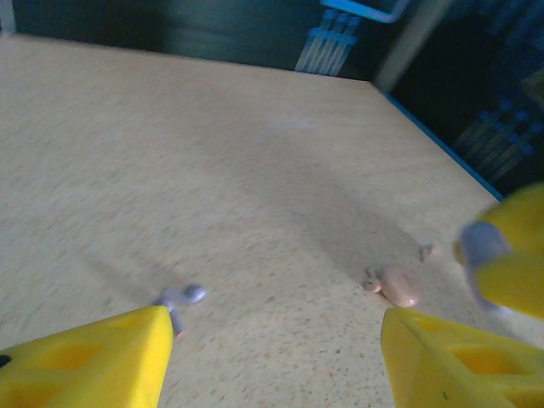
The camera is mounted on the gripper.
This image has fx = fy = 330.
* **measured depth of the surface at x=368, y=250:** 40.2 centimetres
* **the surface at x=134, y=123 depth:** 40.1 centimetres
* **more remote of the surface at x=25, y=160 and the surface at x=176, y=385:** the surface at x=25, y=160
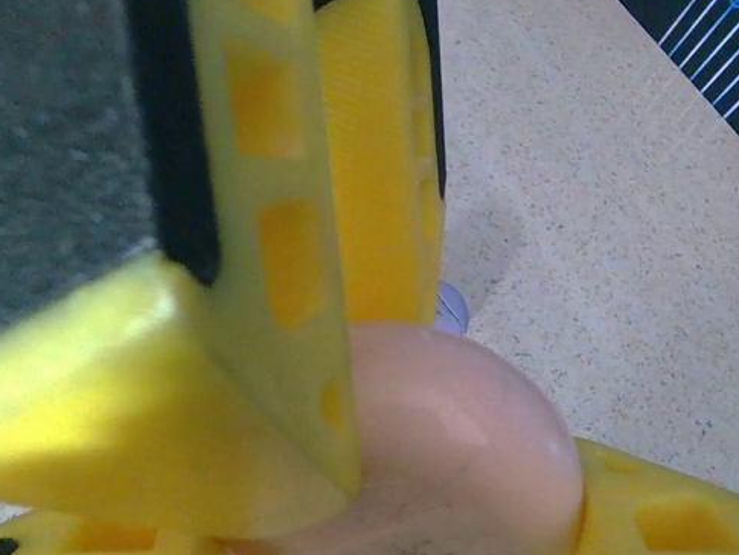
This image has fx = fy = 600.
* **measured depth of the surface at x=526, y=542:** 6.6 centimetres
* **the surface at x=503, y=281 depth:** 41.7 centimetres
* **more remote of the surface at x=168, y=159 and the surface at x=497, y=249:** the surface at x=497, y=249
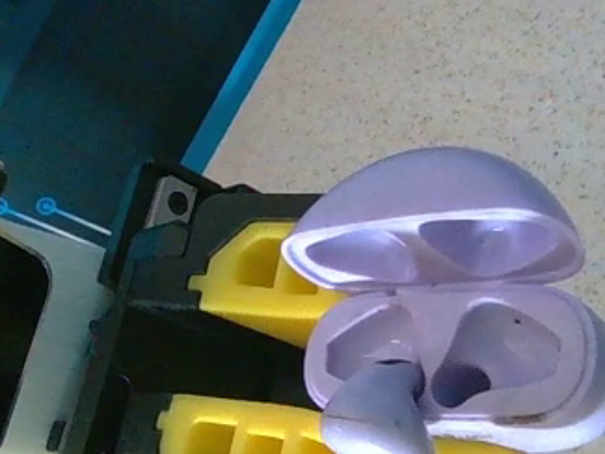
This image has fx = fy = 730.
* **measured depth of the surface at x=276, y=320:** 14.0 centimetres
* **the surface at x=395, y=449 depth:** 9.7 centimetres
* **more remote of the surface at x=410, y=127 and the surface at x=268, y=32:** the surface at x=268, y=32
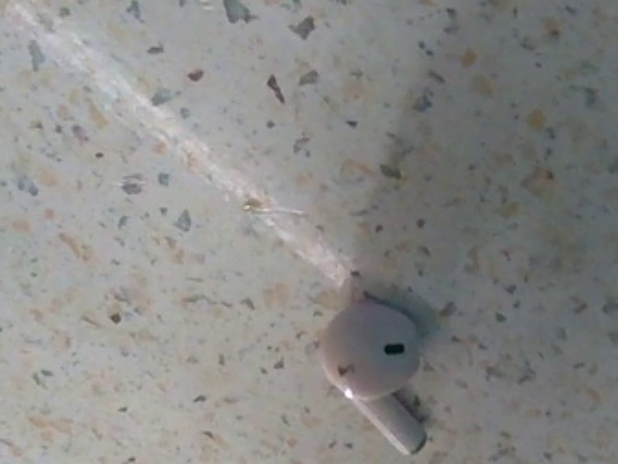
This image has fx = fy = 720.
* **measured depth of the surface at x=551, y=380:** 12.1 centimetres
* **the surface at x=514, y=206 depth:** 10.8 centimetres
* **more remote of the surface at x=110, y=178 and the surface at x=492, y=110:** the surface at x=110, y=178
